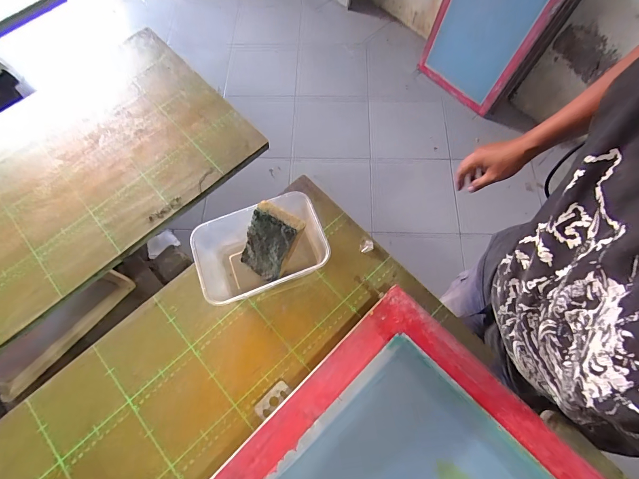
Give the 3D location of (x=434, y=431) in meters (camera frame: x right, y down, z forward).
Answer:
(0.138, 0.230, 0.388)

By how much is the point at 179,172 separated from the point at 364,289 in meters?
0.364

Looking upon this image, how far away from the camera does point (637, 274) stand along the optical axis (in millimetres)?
219

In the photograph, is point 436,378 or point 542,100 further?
point 542,100

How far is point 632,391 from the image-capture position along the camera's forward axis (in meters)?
0.209

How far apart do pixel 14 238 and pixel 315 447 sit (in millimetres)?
562

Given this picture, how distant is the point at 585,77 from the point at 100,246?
1799mm

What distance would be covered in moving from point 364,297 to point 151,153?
0.439 m

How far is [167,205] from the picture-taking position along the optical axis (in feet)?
1.731

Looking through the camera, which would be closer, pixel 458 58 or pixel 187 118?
pixel 187 118

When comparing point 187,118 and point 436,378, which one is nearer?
point 436,378

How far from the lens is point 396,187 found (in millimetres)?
1865

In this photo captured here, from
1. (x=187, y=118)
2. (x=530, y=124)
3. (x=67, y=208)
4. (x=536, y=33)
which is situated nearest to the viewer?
(x=67, y=208)

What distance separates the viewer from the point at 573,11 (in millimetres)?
1205

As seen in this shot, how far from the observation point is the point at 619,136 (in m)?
0.250

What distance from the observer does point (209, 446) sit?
0.413 metres

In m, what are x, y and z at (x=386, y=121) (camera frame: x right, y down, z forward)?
(0.360, -0.639, 1.748)

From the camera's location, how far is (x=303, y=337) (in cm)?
46.0

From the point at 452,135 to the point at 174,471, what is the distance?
1.753 meters

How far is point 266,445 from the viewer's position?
14.95 inches

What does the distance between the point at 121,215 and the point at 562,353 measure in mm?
617

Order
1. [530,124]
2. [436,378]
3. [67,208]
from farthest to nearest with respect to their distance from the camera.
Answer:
[530,124] → [67,208] → [436,378]

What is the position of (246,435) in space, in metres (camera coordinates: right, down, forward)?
(-0.095, 0.253, 0.416)
